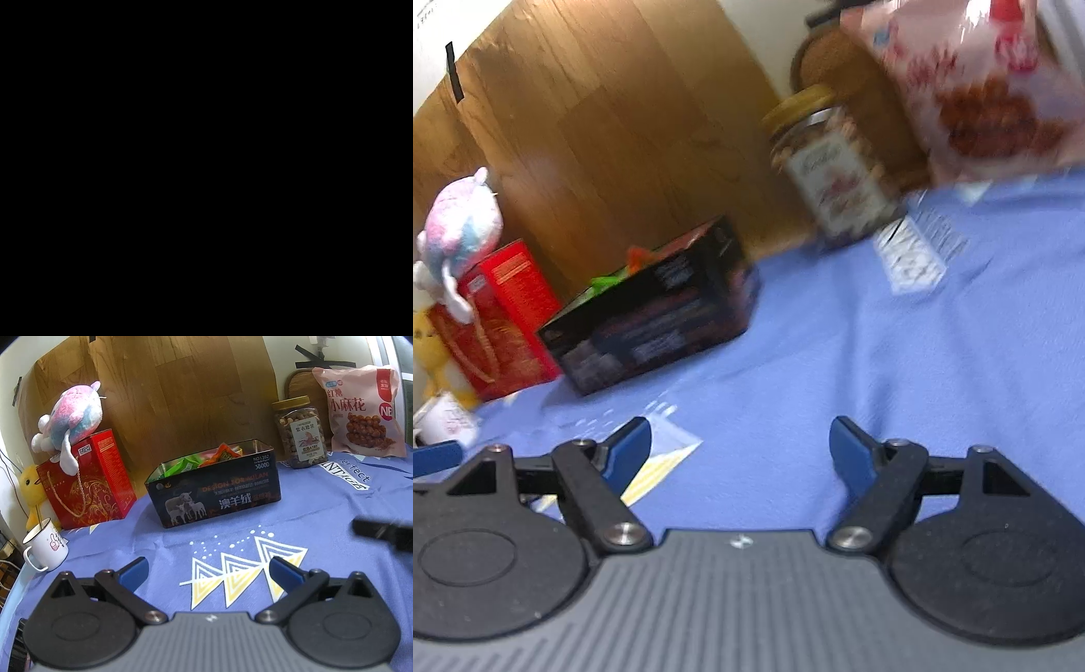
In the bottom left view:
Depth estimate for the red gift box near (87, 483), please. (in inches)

approximately 13.8 in

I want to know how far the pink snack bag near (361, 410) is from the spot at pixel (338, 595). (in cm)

approximately 44.8 cm

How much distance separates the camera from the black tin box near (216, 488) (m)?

approximately 0.283 m

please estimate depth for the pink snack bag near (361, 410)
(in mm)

approximately 286 mm

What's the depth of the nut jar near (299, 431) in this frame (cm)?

approximately 34.3 cm

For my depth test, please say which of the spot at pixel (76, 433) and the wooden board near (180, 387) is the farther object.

the wooden board near (180, 387)

